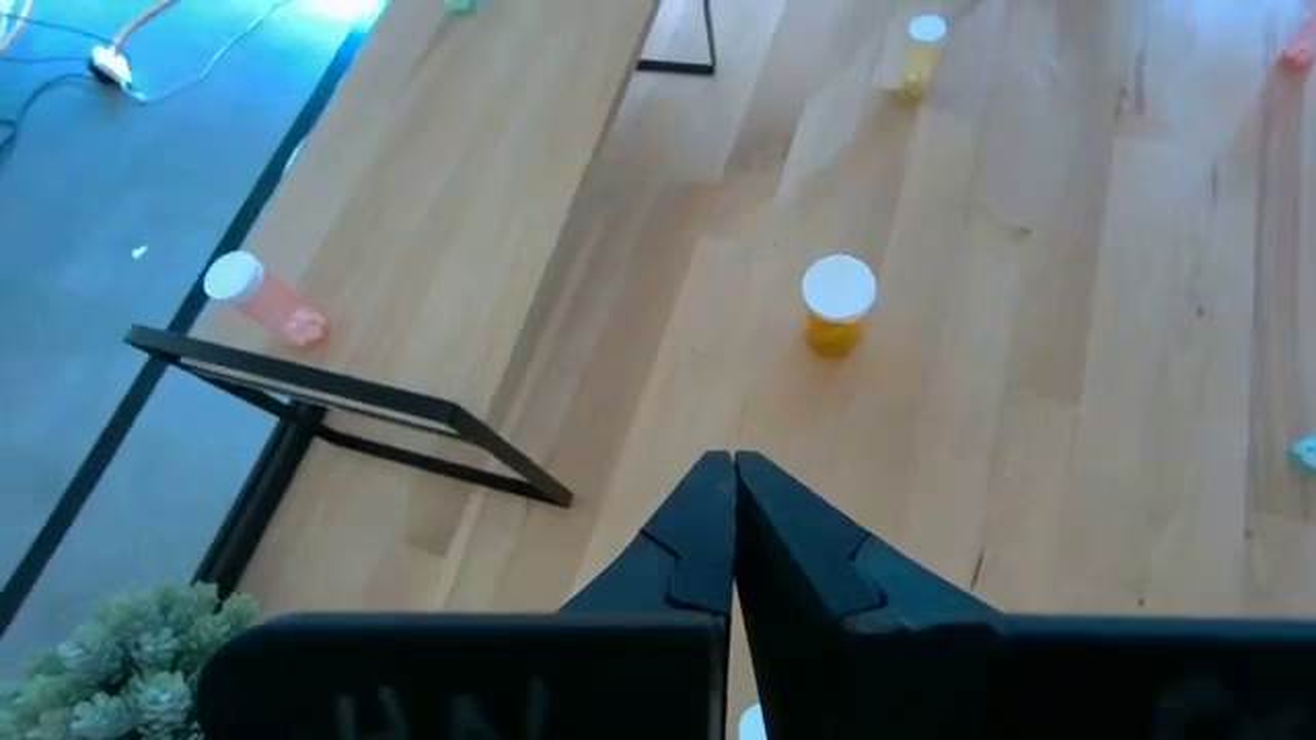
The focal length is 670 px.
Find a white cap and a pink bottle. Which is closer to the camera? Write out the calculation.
White cap: pixel (837, 284), depth ≈ 41.7 cm
Pink bottle: pixel (239, 284), depth ≈ 31.6 cm
Comparison: 31.6 < 41.7
Closer: pink bottle
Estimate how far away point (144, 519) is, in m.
1.414
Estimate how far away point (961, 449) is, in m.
0.427
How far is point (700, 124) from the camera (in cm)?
57.4
